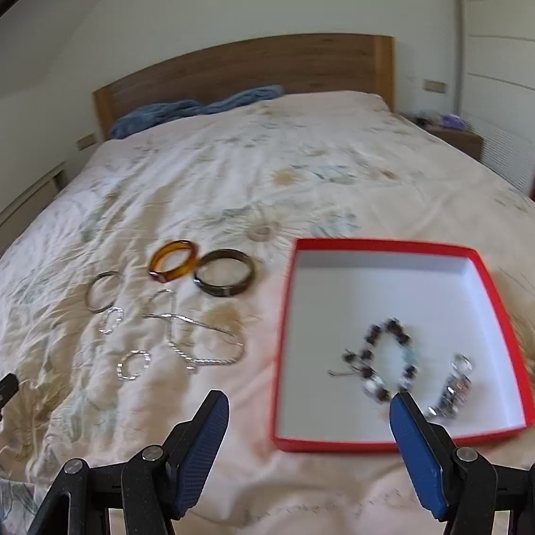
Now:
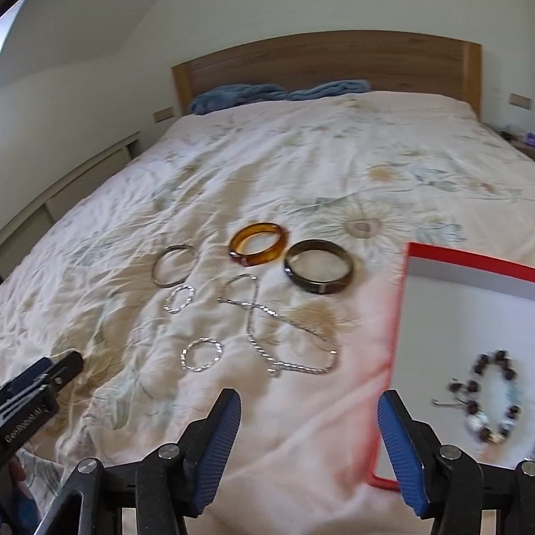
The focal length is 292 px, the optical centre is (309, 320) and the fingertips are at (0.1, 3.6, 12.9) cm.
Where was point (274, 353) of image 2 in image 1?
[191, 353]
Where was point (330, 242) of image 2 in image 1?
[233, 249]
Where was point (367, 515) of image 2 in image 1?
[282, 477]
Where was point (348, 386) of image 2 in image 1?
[254, 370]
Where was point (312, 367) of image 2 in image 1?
[223, 360]
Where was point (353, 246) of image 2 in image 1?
[254, 250]
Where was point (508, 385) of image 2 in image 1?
[404, 349]
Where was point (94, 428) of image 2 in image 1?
[56, 444]
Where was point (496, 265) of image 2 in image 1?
[385, 245]
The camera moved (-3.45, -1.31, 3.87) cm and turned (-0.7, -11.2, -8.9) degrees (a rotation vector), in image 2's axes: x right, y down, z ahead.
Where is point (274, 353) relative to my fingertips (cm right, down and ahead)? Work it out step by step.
Match in image 1: (191, 353)
Lens distortion: too large to triangulate
Depth: about 24.6 cm
Right of the camera = (x - centre x) * depth / focal length = (274 - 309) * 24.6 / 292 = -2.9 cm
Down from the camera = (y - centre y) * depth / focal length = (353 - 320) * 24.6 / 292 = 2.8 cm
Offset = (right, down, depth) - fingertips = (-2.9, 2.8, 24.6) - (0.1, 3.6, 12.9) = (-3.0, -0.8, 11.7) cm
Between the fingers? no
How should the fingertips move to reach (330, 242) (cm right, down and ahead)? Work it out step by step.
Match in image 1: (233, 249)
Lens distortion: too large to triangulate
Depth: about 31.6 cm
Right of the camera: about 2.3 cm
Down from the camera: about -8.7 cm
Offset = (right, down, depth) - fingertips = (2.3, -8.7, 31.6) - (0.1, 3.6, 12.9) = (2.2, -12.3, 18.7) cm
Between the fingers? no
